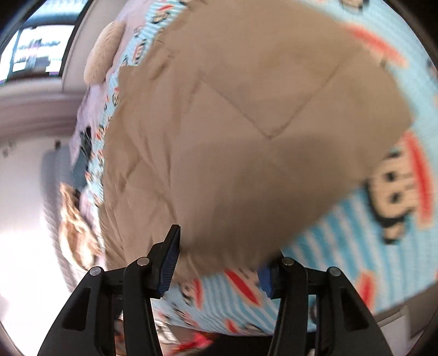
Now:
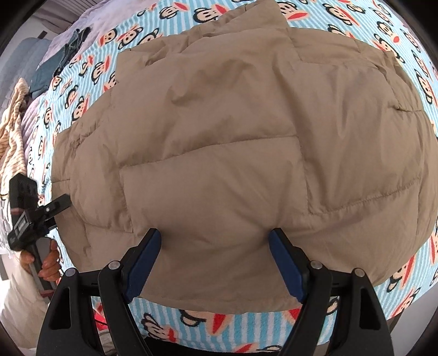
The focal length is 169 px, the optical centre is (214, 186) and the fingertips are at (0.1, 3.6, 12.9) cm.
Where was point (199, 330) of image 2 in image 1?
[194, 308]
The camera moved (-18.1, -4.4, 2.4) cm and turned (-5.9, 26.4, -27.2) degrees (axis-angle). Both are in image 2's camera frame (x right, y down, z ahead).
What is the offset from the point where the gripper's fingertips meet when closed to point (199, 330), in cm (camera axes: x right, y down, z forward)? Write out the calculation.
Same point in image 1: (194, 308)
Lens distortion: too large to triangulate
Depth ≈ 16.2 cm
Right of the camera ≈ -2.0 cm
Down from the camera ≈ 18.9 cm
From the fingertips = (right, down, depth) - fingertips = (-2.0, 18.9, 16.2) - (0.1, 3.6, 12.9) = (-2.1, 15.3, 3.3) cm
Would closing now pinch that exact spot? no
